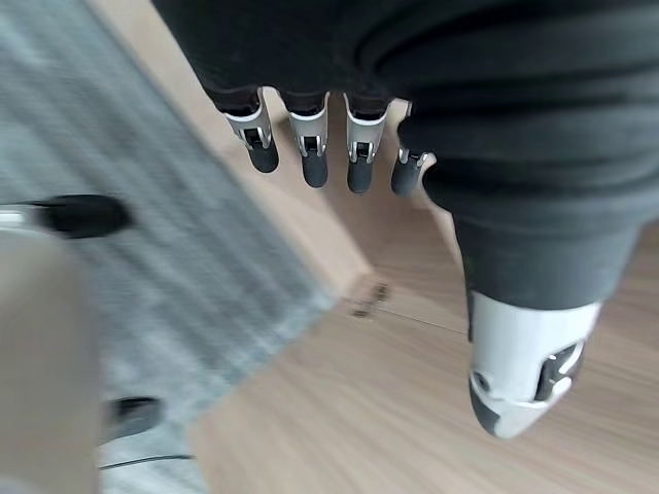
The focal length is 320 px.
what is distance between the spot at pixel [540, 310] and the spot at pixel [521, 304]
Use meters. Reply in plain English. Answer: About 0.003m, straight-line.
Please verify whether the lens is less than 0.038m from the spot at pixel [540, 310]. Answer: No
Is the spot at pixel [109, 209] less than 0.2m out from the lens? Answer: No
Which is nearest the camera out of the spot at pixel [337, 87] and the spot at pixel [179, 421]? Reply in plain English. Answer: Going with the spot at pixel [337, 87].
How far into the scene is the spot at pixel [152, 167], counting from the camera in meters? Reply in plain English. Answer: Roughly 0.554m.
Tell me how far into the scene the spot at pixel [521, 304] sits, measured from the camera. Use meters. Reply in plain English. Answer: Around 0.065m.
